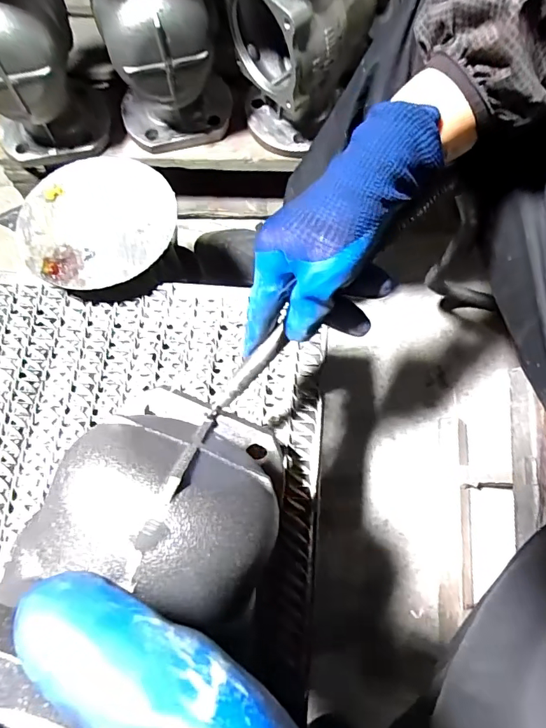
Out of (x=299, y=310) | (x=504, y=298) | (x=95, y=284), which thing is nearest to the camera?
(x=299, y=310)

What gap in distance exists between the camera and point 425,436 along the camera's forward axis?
64.1 centimetres

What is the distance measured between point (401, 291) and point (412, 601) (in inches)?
17.40

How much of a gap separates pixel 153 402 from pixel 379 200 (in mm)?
227

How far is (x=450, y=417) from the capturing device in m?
0.646

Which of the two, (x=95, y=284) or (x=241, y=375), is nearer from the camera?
(x=241, y=375)

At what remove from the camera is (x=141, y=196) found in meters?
0.490

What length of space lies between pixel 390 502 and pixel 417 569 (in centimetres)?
8.5

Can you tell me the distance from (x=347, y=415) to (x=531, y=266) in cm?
35.9

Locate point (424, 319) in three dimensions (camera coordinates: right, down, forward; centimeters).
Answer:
(23.4, -6.8, 70.9)

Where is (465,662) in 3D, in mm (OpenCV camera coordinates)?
(105, 164, 252)

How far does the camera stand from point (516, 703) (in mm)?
224

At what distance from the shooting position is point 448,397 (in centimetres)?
66.6

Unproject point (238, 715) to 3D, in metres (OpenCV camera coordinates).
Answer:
(-0.008, 0.080, 0.104)

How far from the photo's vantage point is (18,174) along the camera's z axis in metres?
0.655

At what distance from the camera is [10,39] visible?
0.470 metres

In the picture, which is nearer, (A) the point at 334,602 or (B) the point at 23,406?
(B) the point at 23,406

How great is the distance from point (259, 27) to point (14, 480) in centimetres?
57.4

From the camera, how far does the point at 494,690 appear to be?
23.3 cm

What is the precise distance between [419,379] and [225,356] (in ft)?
1.091

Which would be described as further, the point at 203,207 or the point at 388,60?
the point at 203,207

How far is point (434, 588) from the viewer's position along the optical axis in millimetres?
567

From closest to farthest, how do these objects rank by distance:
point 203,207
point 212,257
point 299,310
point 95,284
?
point 299,310, point 95,284, point 212,257, point 203,207
